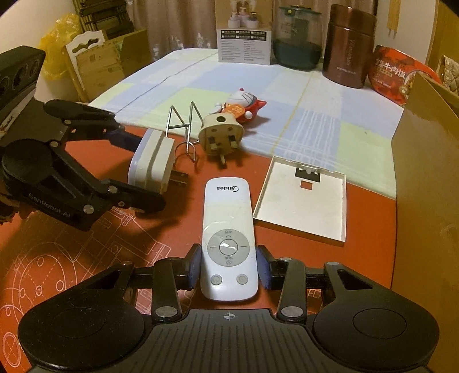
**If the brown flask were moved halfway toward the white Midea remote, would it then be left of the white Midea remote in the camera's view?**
No.

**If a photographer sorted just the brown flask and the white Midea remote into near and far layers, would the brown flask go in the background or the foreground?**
The background.

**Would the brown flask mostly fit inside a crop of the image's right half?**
Yes.

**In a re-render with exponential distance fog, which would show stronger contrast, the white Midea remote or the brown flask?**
The white Midea remote.

